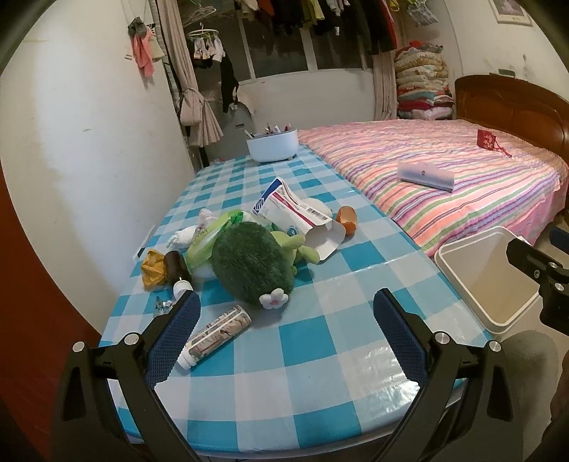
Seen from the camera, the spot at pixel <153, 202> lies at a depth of 0.898 m.
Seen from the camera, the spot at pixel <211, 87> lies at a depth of 1.768 m.
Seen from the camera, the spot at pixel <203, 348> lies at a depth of 0.208 m.
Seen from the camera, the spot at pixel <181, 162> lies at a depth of 1.365 m.
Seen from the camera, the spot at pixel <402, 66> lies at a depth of 1.885 m.
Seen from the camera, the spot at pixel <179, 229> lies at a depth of 0.528 m.
